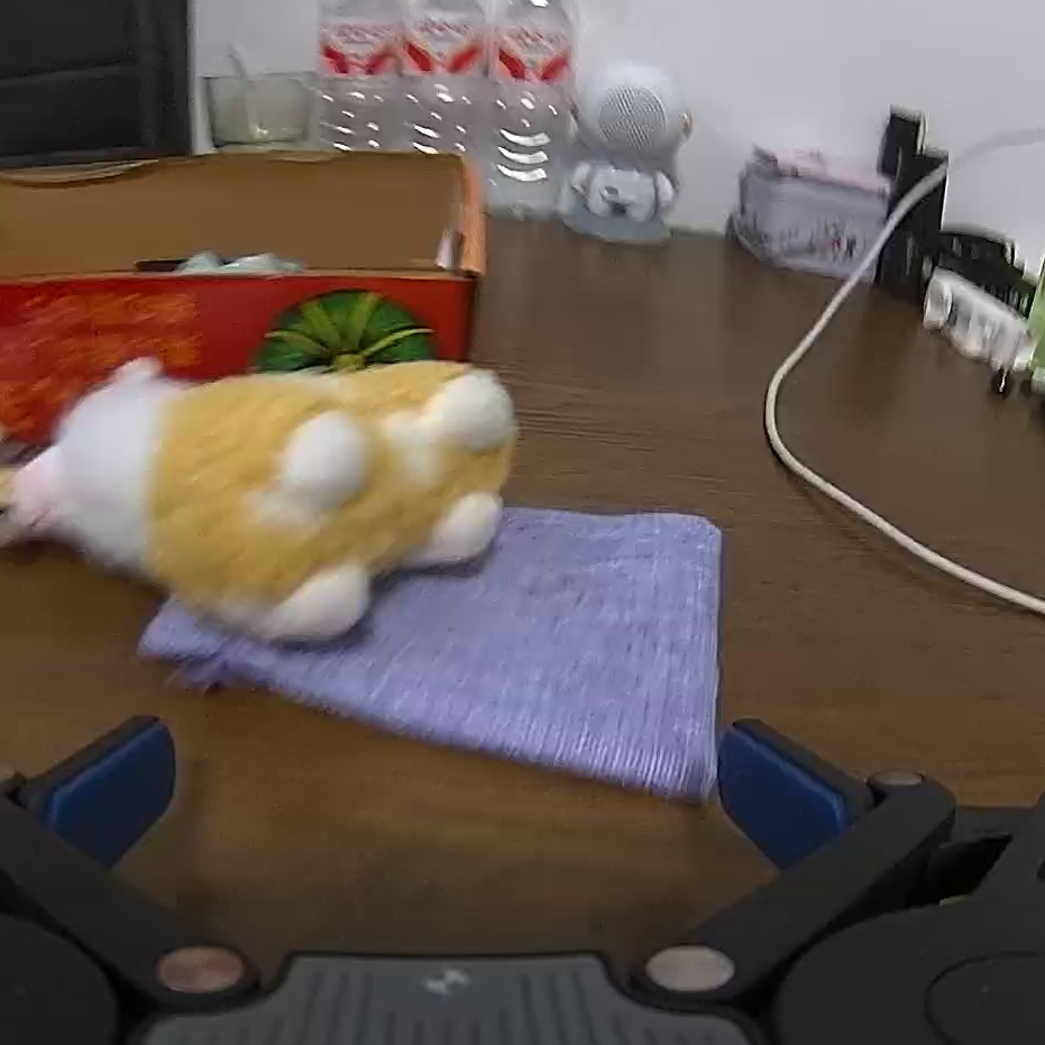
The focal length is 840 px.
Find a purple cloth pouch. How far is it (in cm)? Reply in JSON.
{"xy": [512, 638], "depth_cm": 20.8}
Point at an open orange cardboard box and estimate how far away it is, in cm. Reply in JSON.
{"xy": [86, 324], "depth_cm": 25.0}
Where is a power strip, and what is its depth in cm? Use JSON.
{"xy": [981, 321], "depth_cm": 44.2}
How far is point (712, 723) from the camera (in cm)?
18.9
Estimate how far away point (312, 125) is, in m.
0.581
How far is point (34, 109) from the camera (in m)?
0.502
